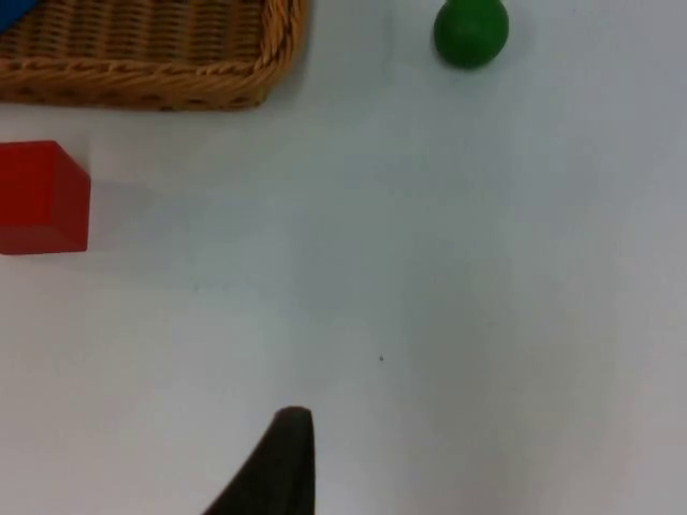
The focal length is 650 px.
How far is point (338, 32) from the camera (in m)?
0.42
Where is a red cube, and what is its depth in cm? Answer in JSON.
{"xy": [41, 200], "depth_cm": 33.7}
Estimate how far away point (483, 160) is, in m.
0.39
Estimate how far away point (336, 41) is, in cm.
41.9
